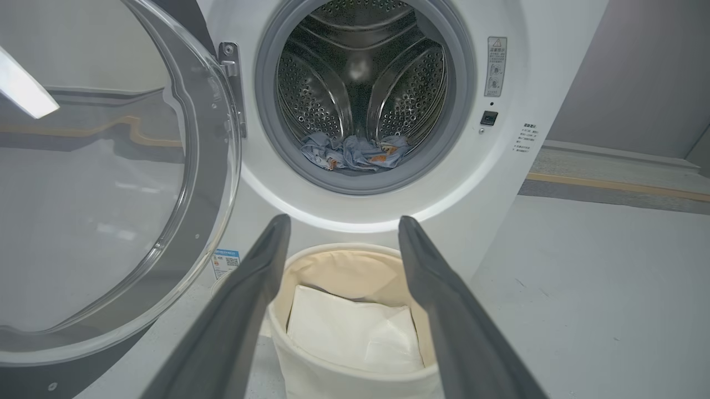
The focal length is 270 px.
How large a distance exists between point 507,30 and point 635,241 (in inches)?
43.72

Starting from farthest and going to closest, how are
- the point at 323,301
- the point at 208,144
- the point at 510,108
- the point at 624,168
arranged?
the point at 624,168
the point at 323,301
the point at 510,108
the point at 208,144

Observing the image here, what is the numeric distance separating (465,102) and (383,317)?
0.44 metres

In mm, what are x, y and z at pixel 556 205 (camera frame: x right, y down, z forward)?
(846, 56, 1128)

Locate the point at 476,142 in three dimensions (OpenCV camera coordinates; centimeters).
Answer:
(20.7, -8.5, 46.0)

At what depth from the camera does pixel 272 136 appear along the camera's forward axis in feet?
1.51

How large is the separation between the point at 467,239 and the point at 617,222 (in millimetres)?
969

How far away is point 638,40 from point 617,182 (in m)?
0.64

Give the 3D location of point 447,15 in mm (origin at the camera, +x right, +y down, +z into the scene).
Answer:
(124, -235, 356)

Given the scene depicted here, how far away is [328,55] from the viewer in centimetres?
70.4

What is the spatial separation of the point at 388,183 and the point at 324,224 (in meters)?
0.15

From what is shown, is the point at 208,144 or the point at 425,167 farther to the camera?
the point at 425,167

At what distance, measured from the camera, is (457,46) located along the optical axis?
37.5cm

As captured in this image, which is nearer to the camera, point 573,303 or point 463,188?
point 463,188

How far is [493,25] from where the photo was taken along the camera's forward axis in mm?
361

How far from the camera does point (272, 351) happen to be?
0.57 m

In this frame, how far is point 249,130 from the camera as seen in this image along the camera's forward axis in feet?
1.50

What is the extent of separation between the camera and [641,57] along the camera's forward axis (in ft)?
3.89

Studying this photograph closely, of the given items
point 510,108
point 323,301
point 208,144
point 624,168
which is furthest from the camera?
point 624,168

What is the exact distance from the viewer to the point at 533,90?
1.293ft

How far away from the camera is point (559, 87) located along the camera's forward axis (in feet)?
1.28

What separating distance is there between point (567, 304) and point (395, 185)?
0.63m

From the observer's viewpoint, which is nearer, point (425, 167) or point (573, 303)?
point (425, 167)
